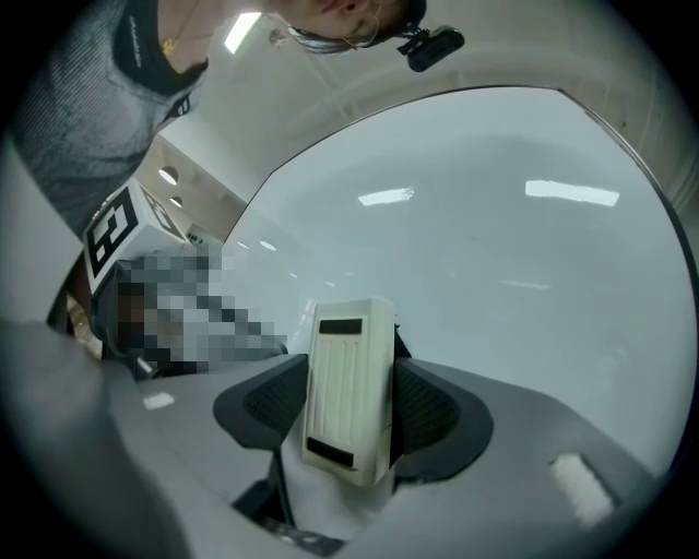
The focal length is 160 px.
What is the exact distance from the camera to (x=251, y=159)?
7.304ft

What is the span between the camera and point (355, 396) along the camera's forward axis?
76 millimetres

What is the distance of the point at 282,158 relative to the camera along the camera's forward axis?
8.442 ft

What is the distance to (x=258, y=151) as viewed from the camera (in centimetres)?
221.6

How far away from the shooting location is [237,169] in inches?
84.24

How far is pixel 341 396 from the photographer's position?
0.078 m

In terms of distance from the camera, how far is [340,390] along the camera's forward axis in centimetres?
8.0

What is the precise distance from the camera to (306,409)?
83mm
